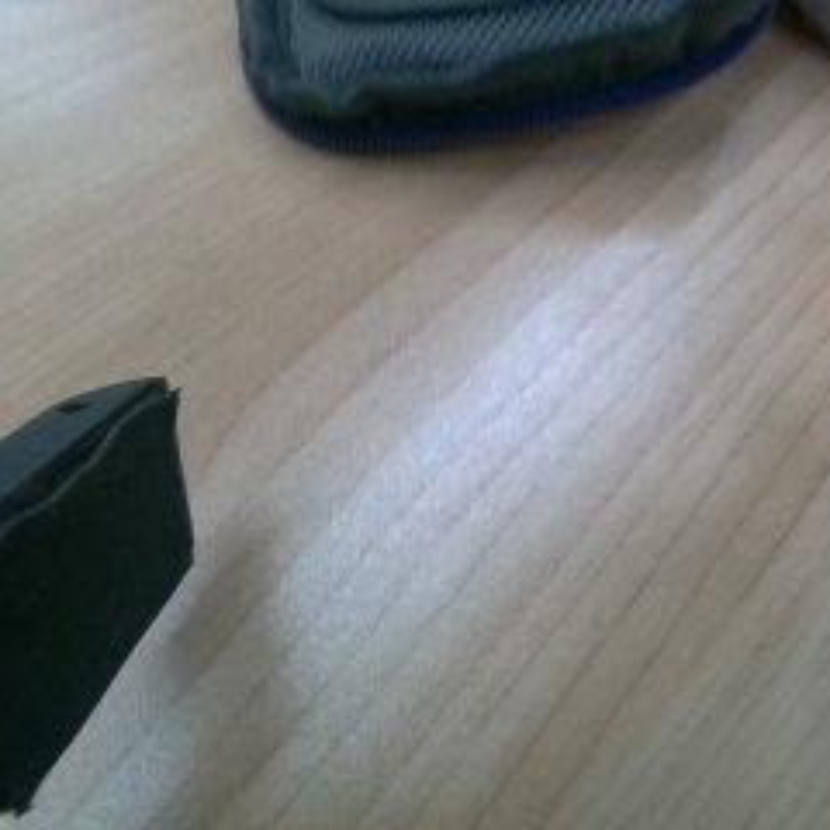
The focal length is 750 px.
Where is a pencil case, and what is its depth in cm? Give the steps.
Pixel: (378, 74)
Edge pixels: (247, 76), (700, 76)
Size in the image = 700 - 247 = 453 px
True size ≈ 8.2 cm
Distance = focal length × true size / size in the image = 750 × 8.2 / 453 = 13.6 cm
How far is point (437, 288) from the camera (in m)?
0.129
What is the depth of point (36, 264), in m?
0.127
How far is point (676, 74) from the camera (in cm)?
12.8
